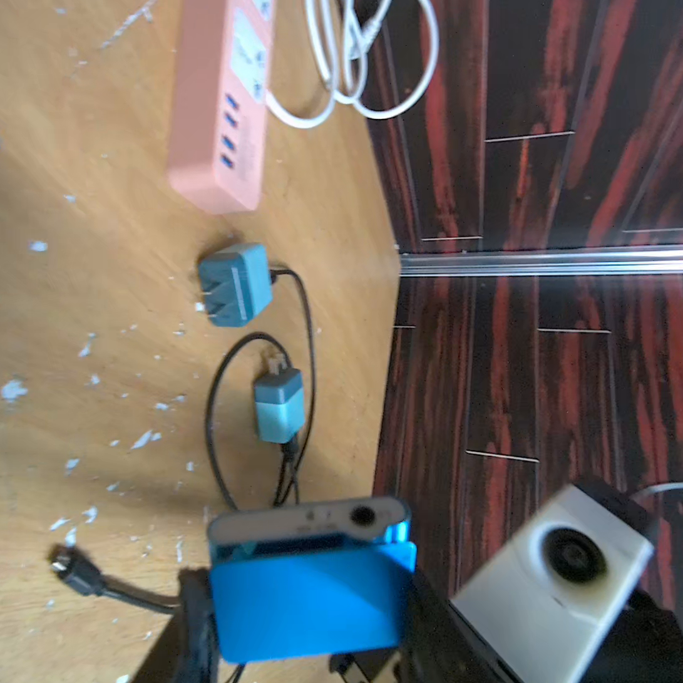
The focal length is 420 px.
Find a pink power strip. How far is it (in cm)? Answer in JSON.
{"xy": [219, 111], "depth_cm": 21.7}
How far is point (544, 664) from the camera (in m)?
0.142
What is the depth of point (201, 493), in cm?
26.9
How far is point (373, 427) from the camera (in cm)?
69.6
